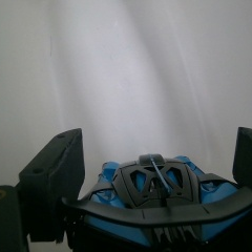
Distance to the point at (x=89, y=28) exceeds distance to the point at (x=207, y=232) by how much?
Around 7.7 inches.

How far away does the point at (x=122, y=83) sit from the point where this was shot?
Around 9.9 inches.

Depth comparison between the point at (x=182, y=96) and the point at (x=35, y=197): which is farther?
The point at (x=182, y=96).

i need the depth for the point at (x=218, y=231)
Around 2.5 inches.

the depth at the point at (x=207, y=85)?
Around 10.4 inches.

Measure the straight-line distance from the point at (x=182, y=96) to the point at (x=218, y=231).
Around 8.1 inches.

